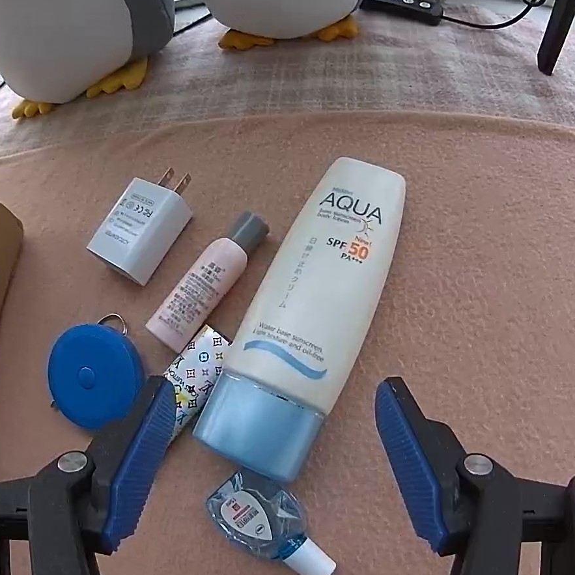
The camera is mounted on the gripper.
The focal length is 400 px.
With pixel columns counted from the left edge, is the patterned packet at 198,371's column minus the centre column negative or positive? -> Negative.
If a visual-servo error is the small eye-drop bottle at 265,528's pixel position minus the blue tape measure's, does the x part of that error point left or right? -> Right.
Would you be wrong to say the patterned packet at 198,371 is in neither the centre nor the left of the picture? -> Yes.
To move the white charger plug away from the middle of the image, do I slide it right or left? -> Left.
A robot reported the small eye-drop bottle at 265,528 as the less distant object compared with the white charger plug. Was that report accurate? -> Yes.
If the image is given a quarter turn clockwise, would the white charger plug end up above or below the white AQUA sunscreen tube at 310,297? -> Above.
